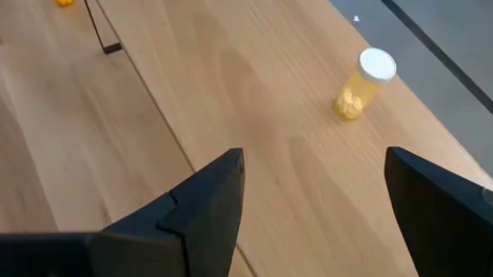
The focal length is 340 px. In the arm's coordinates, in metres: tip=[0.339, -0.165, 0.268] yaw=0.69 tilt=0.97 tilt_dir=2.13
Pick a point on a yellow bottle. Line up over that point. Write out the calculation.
Yellow bottle: pixel (362, 81)
Spot straight below the gripper: (265, 246)
Gap right in the picture: about 0.057 m
Gap up in the picture: about 0.101 m
Picture right, in the arm's axes = (cos(yaw), sin(yaw)) = (cos(0.69), sin(0.69)) = (0.771, 0.637)
Picture up, in the arm's axes = (-sin(yaw), cos(yaw)) = (-0.637, 0.771)
Move = gap right * picture right + gap up * picture up = 0.057 * (0.771, 0.637) + 0.101 * (-0.637, 0.771) = (-0.020, 0.114) m
Goal = tip + move = (0.339, -0.165) + (-0.020, 0.114) = (0.319, -0.051) m
Length of the move = sqrt((-0.020)^2 + 0.114^2) = 0.116 m
Lined up already (within 0.02 m)? 0.116 >= 0.02, so no
